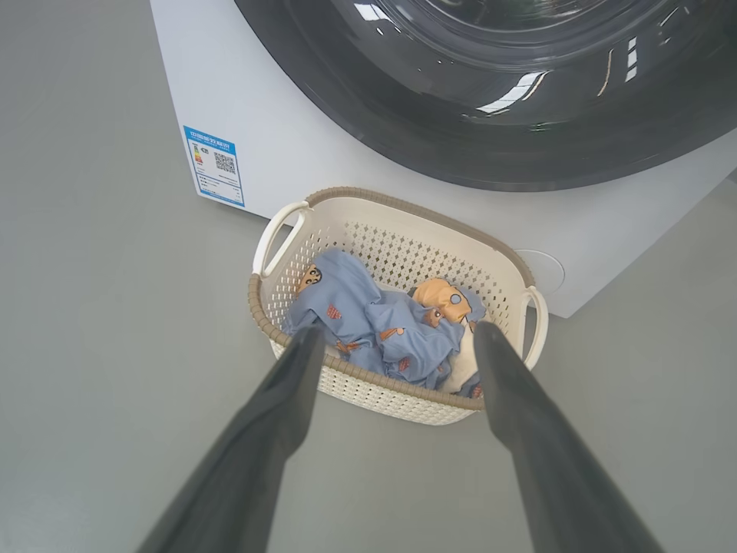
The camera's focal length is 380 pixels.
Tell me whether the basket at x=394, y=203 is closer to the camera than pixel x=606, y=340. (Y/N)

Y

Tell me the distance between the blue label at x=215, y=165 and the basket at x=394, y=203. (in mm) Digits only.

231

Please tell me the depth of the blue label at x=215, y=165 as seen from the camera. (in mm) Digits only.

491

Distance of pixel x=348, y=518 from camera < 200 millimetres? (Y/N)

N

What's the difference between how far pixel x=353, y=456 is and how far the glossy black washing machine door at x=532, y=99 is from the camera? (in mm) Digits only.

107

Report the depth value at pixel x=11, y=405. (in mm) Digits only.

379

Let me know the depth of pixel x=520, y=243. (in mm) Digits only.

447

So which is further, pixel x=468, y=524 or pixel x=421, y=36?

pixel x=468, y=524

